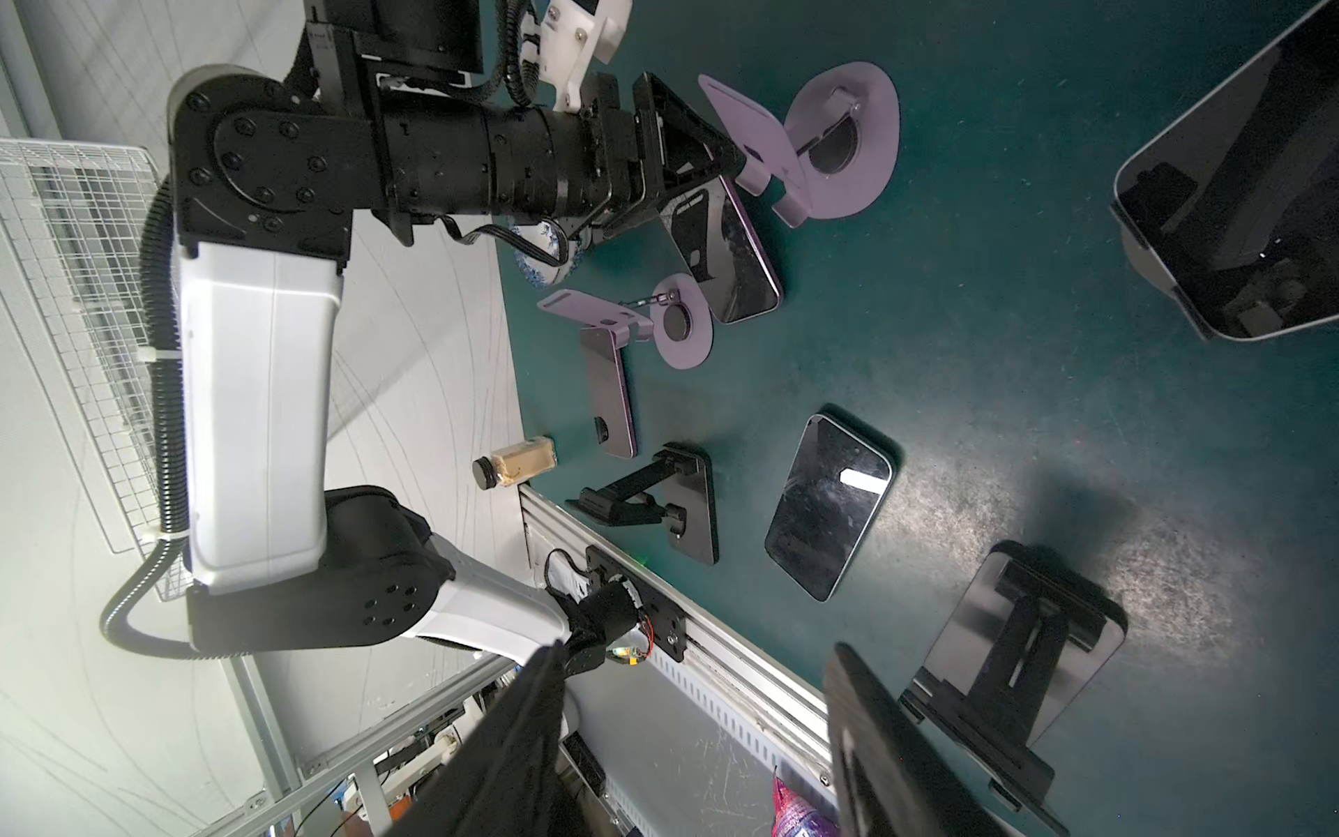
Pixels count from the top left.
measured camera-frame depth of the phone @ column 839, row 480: 35.6 cm.
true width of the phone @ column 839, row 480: 7.0 cm.
